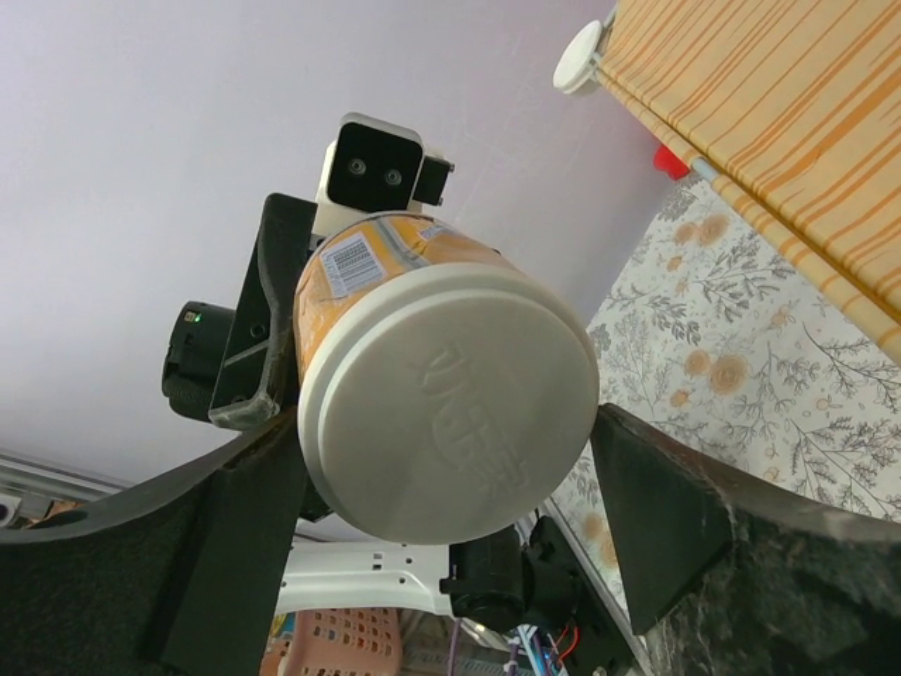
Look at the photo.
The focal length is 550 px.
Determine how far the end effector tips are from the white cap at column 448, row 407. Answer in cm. ~3.4 cm
